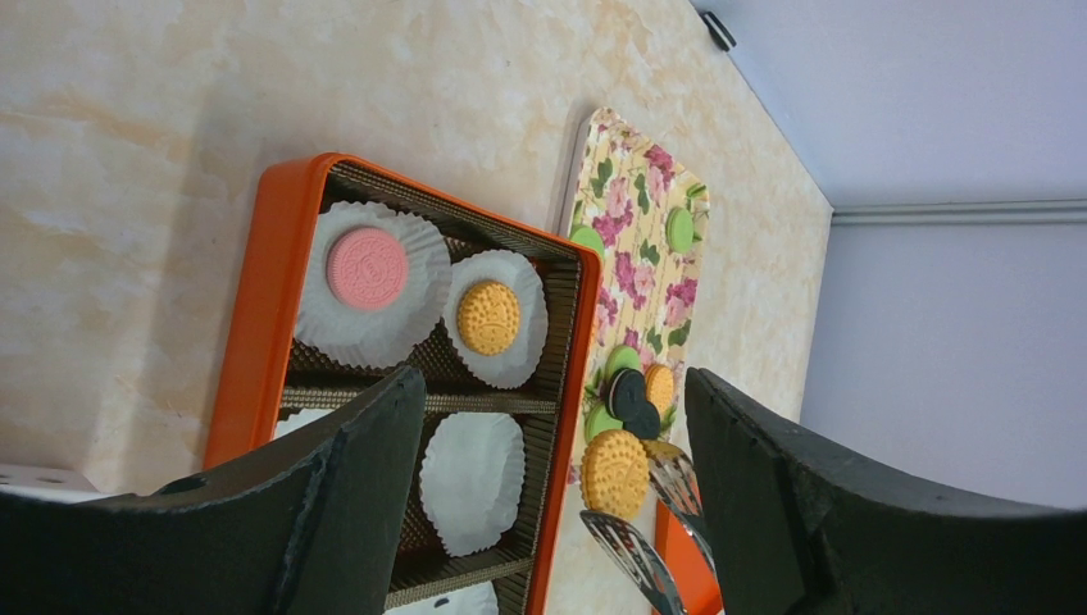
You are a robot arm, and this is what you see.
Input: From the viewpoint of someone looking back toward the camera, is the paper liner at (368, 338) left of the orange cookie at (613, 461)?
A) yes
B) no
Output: B)
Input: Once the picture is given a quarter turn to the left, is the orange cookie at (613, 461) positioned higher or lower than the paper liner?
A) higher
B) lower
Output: A)
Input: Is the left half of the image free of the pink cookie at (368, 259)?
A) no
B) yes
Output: A)
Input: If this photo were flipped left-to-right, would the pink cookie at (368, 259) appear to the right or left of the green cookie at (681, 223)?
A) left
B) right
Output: B)
